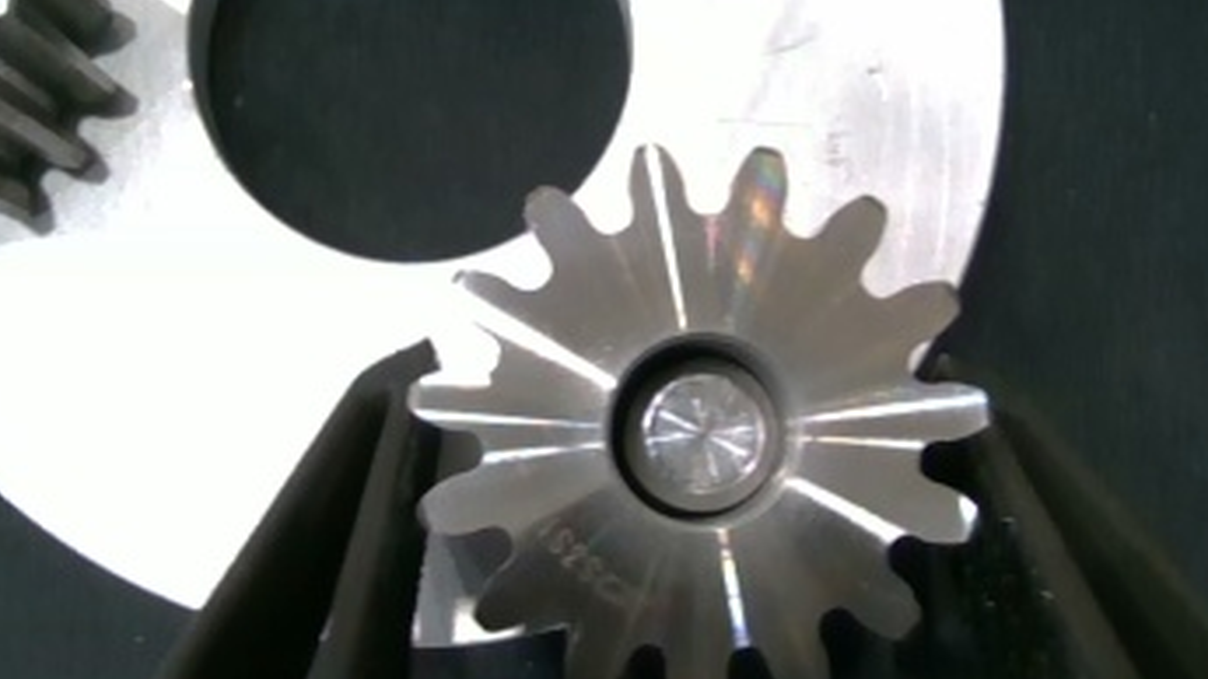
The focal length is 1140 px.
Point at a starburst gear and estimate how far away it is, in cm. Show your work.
Location: (702, 411)
Edge pixels: (474, 435), (964, 435)
Apparent span = 964 - 474 = 490 px
Physical span: about 4.2 cm
Depth = focal length * physical span / apparent span = 1140 * 4.2 / 490 = 9.8 cm
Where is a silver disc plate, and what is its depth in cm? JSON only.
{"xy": [124, 351], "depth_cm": 12.8}
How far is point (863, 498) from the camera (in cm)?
9.7
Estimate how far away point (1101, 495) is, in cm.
9.7
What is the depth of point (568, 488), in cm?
9.6
